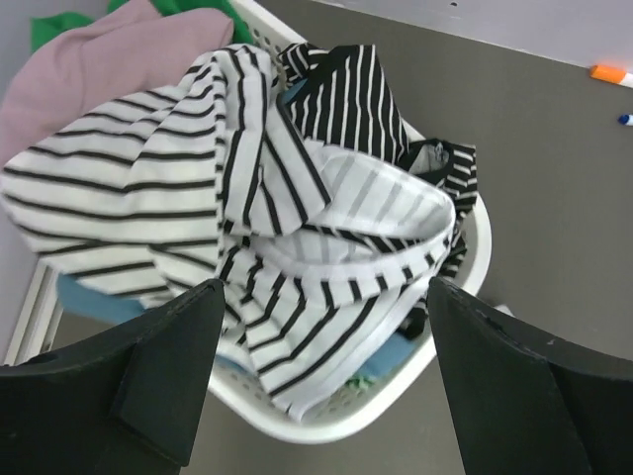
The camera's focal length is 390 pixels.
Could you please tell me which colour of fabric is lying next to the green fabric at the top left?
The pink fabric
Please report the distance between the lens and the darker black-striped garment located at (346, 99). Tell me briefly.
About 26.1 centimetres.
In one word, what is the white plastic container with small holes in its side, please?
Basket
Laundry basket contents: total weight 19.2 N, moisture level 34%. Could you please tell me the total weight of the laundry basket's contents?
19.2 N
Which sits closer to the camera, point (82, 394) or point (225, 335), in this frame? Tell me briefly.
It's point (82, 394).
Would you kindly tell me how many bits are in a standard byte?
Eight bits
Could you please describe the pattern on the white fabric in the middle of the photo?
It has dark stripes on a white background.
